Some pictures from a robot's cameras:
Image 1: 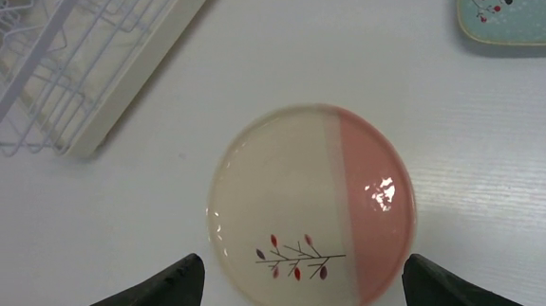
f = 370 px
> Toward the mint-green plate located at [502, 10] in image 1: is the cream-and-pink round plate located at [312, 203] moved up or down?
up
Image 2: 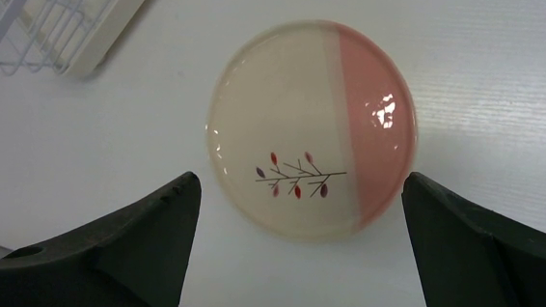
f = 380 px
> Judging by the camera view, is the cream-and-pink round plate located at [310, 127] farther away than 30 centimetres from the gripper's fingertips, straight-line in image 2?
No.
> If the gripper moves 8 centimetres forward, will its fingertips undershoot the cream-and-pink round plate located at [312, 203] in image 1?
Yes.
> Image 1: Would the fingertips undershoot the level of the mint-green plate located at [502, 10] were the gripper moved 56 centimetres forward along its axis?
No.
